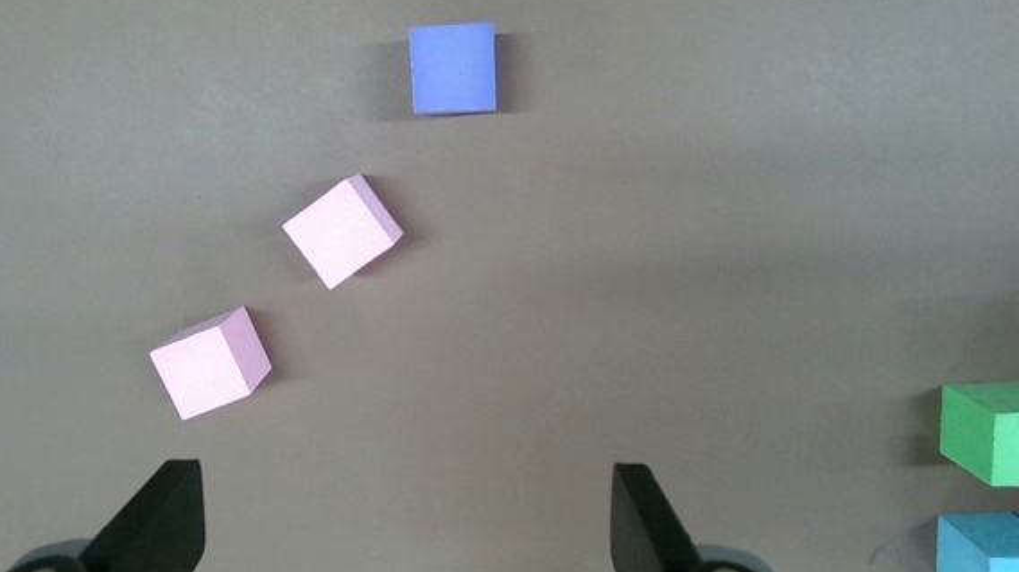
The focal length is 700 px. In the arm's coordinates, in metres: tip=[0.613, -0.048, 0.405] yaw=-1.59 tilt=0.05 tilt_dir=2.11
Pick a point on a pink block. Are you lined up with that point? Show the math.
Pink block: at (343, 232)
Spot straight below the gripper: (460, 258)
Error right in the picture ≈ -0.084 m
Error up in the picture ≈ 0.029 m
Picture right, in the arm's axes = (cos(yaw), sin(yaw)) = (cos(-1.59), sin(-1.59)) = (-0.019, -1.000)
Picture up, in the arm's axes = (-sin(yaw), cos(yaw)) = (1.000, -0.019)
Move = error right × picture right + error up × picture up = -0.084 × (-0.019, -1.000) + 0.029 × (1.000, -0.019) = (0.031, 0.083) m
New position = tip + move = (0.613, -0.048) + (0.031, 0.083) = (0.644, 0.035) m
Length of the move = √(0.031² + 0.083²) = 0.089 m
Lined up (within 0.02 m)? 0.089 ≥ 0.02, so no
